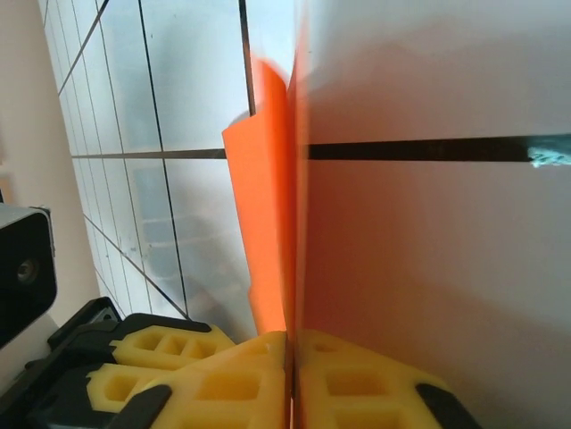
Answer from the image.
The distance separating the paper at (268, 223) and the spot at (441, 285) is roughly 60 mm.
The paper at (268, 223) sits 117 mm from the camera.
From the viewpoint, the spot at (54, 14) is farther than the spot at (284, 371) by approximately 354 mm.
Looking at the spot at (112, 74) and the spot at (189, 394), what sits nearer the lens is the spot at (189, 394).
